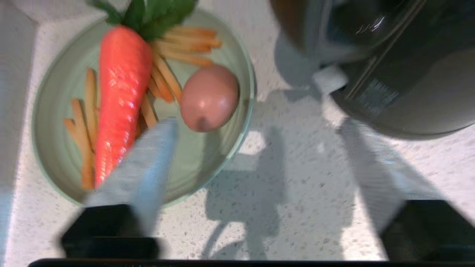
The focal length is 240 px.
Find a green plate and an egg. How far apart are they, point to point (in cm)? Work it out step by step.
Green plate: at (206, 149), depth ≈ 21.6 cm
Egg: at (208, 104), depth ≈ 18.5 cm
Gap across the image ≈ 3.7 cm
Depth gap = 21.6 − 18.5 = 3.1 cm
Distance = √(gap across the image² + depth gap²) = √(3.7² + 3.1²) = 4.8 cm
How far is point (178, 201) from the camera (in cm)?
19.7
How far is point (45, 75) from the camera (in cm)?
23.2
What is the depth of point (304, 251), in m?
0.173
